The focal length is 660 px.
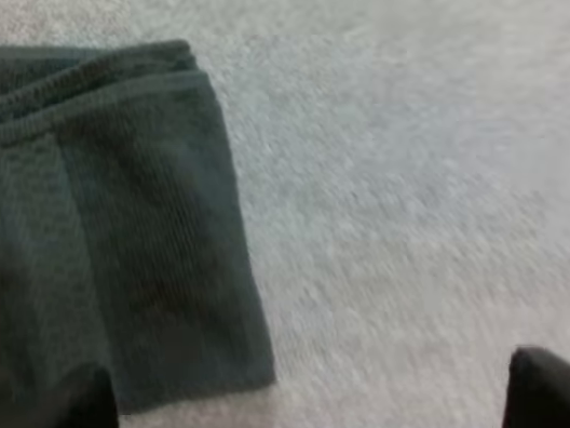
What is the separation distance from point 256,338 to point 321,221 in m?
0.070

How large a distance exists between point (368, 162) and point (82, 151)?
135 millimetres

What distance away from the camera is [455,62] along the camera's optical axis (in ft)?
1.129

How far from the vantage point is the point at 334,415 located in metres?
0.300

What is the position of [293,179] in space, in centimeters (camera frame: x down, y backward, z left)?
(-1.6, -31.3, -0.4)

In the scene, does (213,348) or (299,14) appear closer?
(213,348)

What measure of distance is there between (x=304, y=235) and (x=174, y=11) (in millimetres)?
121

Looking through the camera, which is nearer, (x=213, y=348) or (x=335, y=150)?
(x=213, y=348)

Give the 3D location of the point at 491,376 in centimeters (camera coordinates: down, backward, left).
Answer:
(8.0, -32.2, -10.1)

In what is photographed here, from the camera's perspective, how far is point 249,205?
30.6 cm

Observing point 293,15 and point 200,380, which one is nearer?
point 200,380

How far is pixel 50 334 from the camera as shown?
258 mm

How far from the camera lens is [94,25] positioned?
0.302 meters

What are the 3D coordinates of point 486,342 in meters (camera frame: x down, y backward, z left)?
(0.063, -0.324, -0.099)

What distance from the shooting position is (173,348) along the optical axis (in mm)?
267

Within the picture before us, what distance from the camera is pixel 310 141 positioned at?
31.9 centimetres

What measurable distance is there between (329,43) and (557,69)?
5.02 inches

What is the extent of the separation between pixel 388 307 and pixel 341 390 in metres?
0.045

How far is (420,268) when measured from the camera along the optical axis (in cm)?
32.2

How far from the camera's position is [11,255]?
26.0 centimetres

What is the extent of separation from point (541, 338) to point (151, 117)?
219 mm
